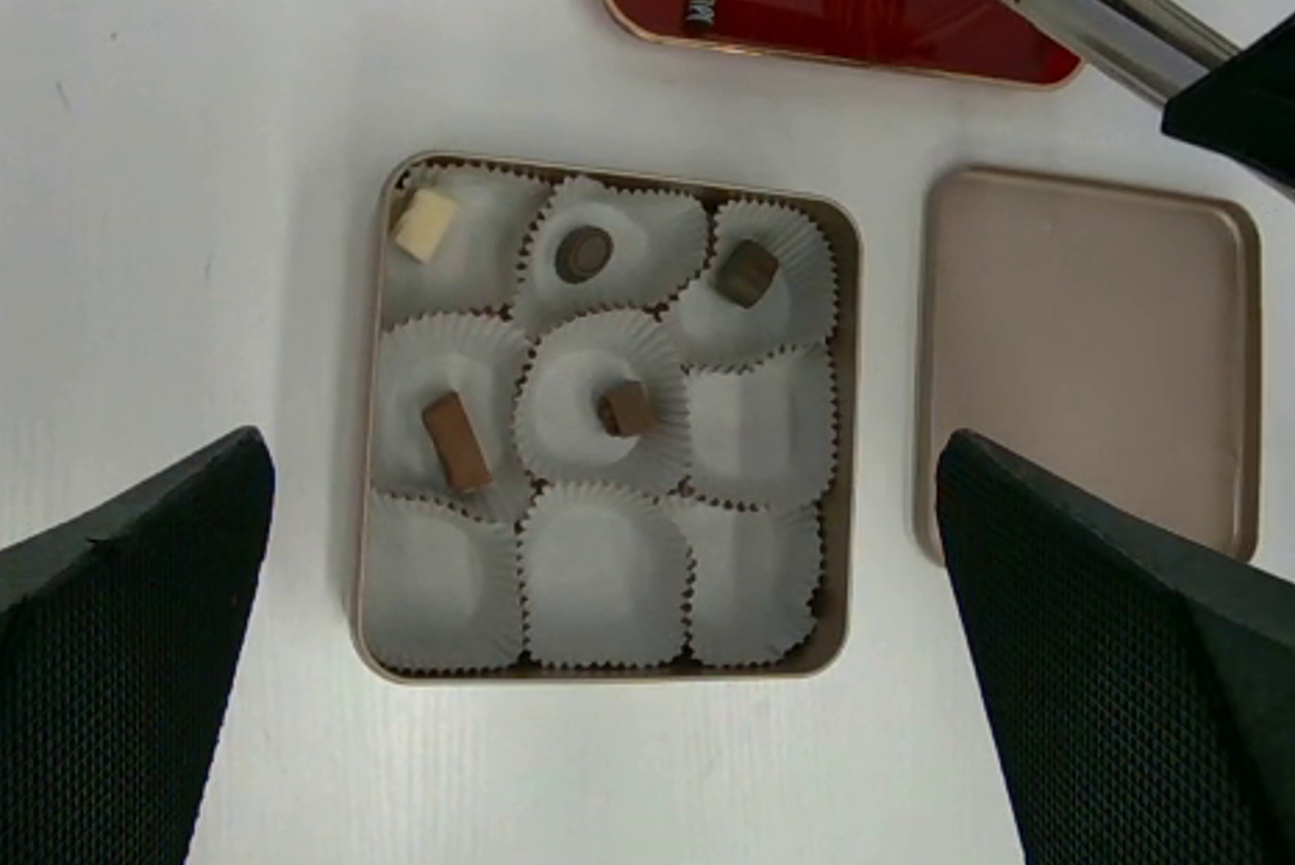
For the paper cup located at (604,557), the width is 0.063 m.
The segment joining the paper cup located at (604,557) and the dark brown chocolate located at (629,413) has a length of 0.056 m.
Measured from the camera, the dark brown chocolate located at (629,413) is 0.422 m away.
From the viewpoint of this photo, the paper cup located at (604,557) is 0.415 m away.
